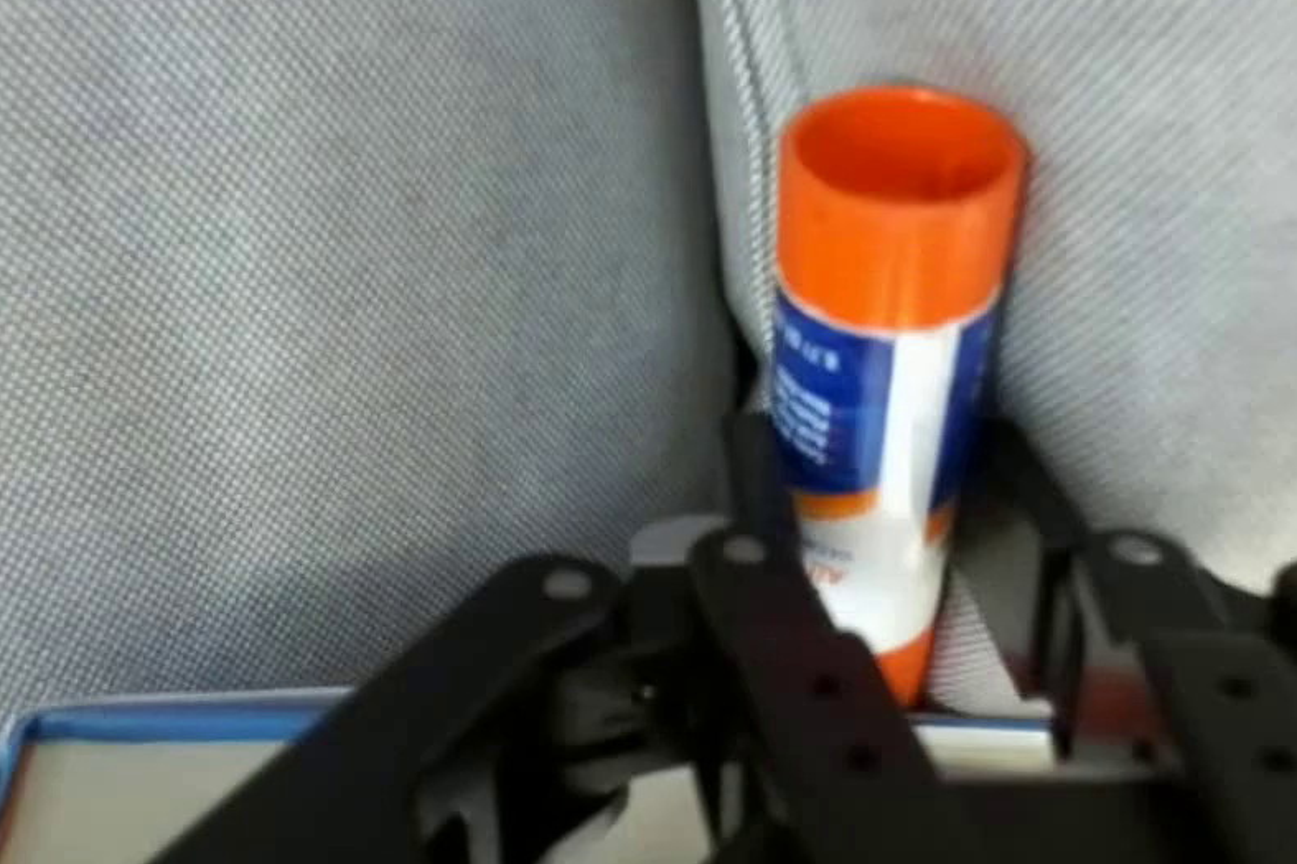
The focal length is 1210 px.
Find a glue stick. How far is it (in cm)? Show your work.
Position in the image: (890, 398)
Endpoints: (768, 366), (980, 409)
Span in pixels = √((980 - 768)² + (409 - 366)²) = 216 px
Actual span ≈ 2.6 cm
Distance = focal length × actual span / span in pixels = 1210 × 2.6 / 216 = 14.6 cm
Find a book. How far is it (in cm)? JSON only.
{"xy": [124, 810], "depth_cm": 14.5}
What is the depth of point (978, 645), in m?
0.171
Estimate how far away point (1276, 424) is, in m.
0.139
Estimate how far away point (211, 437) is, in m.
0.171
